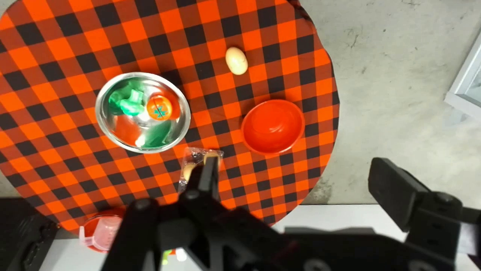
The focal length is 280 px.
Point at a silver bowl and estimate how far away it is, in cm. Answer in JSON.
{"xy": [146, 127], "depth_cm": 67.2}
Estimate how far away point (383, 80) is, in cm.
145.9
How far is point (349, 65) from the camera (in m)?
1.396
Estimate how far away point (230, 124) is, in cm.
72.5
